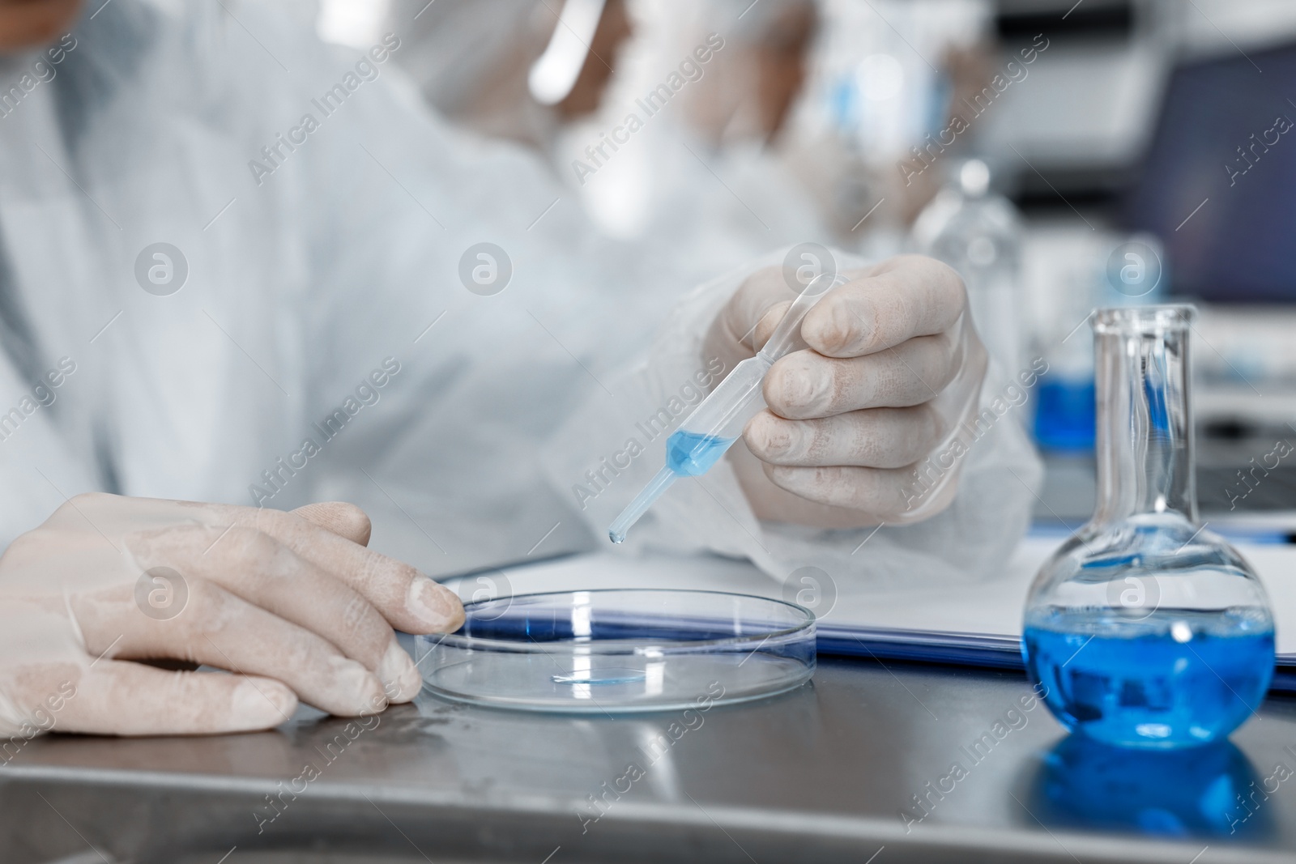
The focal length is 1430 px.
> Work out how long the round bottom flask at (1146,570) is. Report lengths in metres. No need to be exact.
around 0.10 m
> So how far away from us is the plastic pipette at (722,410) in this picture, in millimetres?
around 418 mm
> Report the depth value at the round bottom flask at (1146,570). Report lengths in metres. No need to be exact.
around 0.32 m
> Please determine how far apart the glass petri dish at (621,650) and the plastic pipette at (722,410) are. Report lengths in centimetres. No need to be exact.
around 8 cm
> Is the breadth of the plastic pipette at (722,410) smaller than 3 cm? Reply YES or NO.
YES
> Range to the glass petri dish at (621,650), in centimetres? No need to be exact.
around 39 cm
